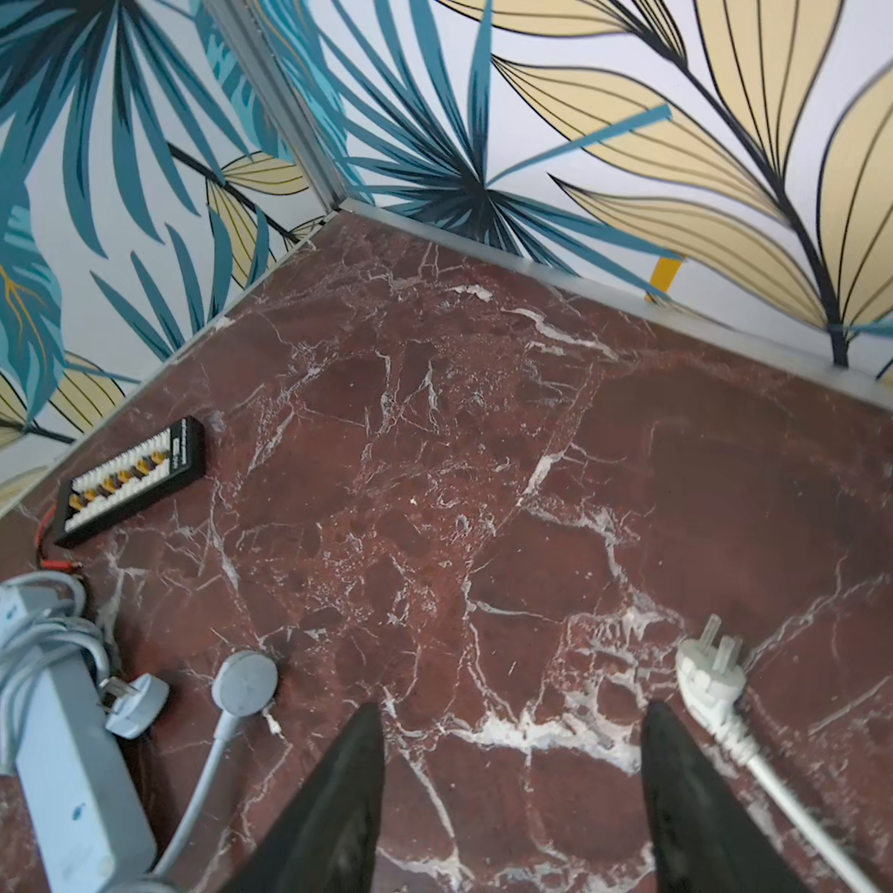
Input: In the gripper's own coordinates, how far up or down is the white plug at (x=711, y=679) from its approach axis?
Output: Down: 137 mm
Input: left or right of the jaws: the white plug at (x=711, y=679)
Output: Right
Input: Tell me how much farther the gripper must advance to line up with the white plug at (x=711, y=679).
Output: 123 mm
